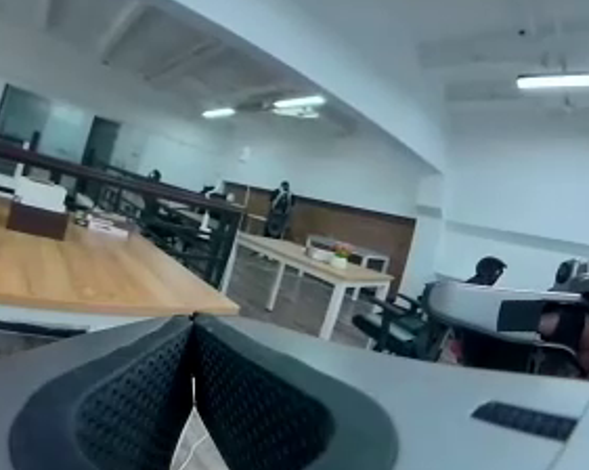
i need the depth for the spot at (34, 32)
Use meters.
That's 3.825m.

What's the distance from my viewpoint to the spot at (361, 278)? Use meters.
2.400m from the camera.

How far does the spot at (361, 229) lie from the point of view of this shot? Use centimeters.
The camera is 584.3cm from the spot at (361, 229).

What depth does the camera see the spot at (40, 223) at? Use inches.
About 32.0in from the camera.

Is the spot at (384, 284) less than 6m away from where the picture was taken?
yep

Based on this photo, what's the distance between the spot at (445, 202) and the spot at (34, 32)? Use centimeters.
roughly 793.4cm

